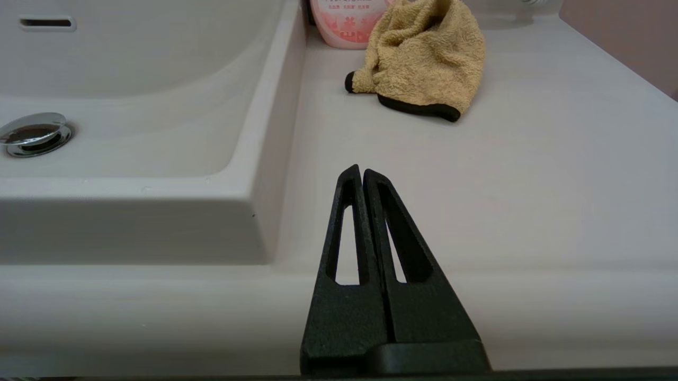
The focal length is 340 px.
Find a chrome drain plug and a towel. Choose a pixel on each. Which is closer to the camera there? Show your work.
Chrome drain plug: at (38, 133), depth: about 38.0 cm
Towel: at (425, 56), depth: about 32.6 cm
Compare the depths: 32.6 < 38.0
Answer: towel
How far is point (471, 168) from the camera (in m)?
0.265
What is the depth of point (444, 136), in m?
0.292
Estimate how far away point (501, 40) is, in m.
0.430
